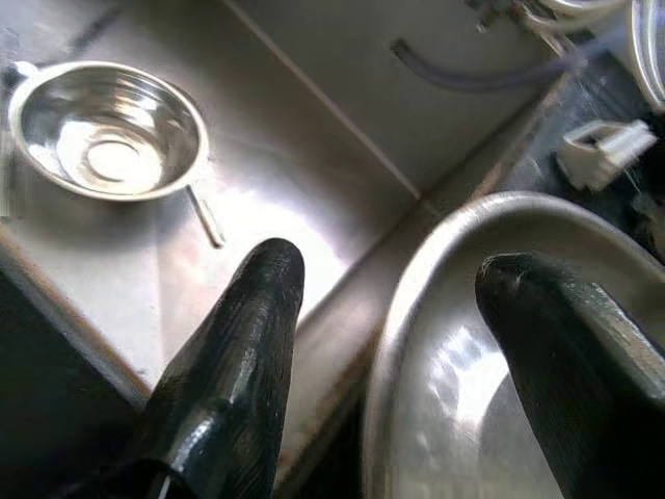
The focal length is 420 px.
1. point x=310, y=55 or point x=116, y=186 nearer to camera
Answer in JSON.
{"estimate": "point x=116, y=186"}
2. point x=626, y=322 or point x=69, y=79 nearer to camera
Answer in JSON.
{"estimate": "point x=626, y=322"}
3. point x=88, y=200 or point x=370, y=265 nearer to camera
Answer in JSON.
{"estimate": "point x=88, y=200"}
4. Distance between point x=88, y=200 and point x=370, y=265 please
Give it in mm. Answer in JSON.
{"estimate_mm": 261}
5. How far away does point x=628, y=129 sit from the point where this was shot (mm)? Answer in JSON.
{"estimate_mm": 253}
6. Please estimate how far point x=628, y=129 lies from point x=626, y=322. Give it in mm. Answer in JSON.
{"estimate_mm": 243}
